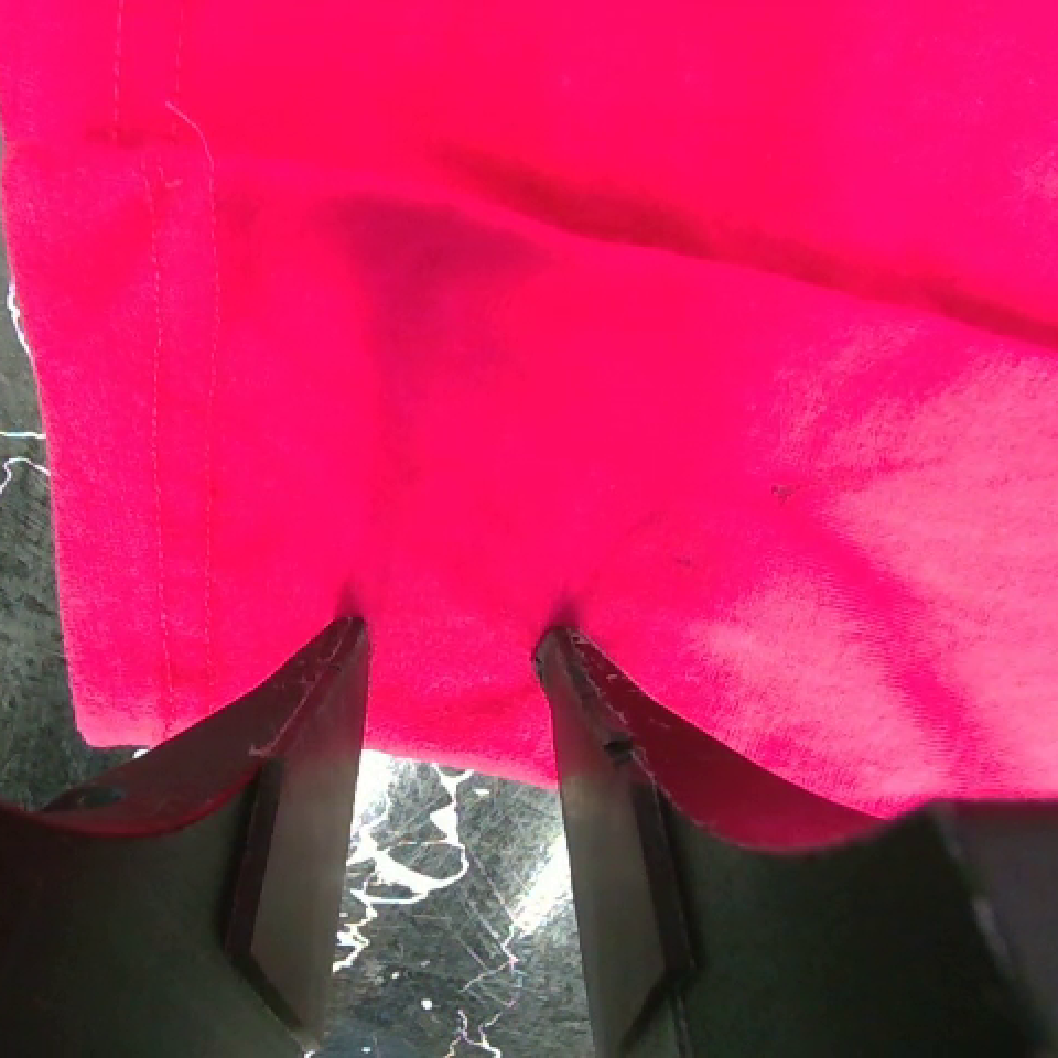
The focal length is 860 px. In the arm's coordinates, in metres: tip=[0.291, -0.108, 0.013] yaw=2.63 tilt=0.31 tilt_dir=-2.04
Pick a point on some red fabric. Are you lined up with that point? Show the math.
Red fabric: pixel (726, 336)
Spot straight below the gripper: (457, 642)
Offset right in the image ≈ 0.037 m
Offset up in the image ≈ 0.056 m
Image right, in the arm's axes = (cos(yaw), sin(yaw)) = (cos(2.63), sin(2.63)) = (-0.872, 0.490)
Image up, in the arm's axes = (-sin(yaw), cos(yaw)) = (-0.490, -0.872)
Move = offset right × image right + offset up × image up = 0.037 × (-0.872, 0.490) + 0.056 × (-0.490, -0.872) = (-0.060, -0.031) m
New position = tip + move = (0.291, -0.108) + (-0.060, -0.031) = (0.231, -0.139) m
Distance to move = √((-0.060)² + (-0.031)²) = 0.068 m
Lined up (within 0.02 m)? 0.068 ≥ 0.02, so no
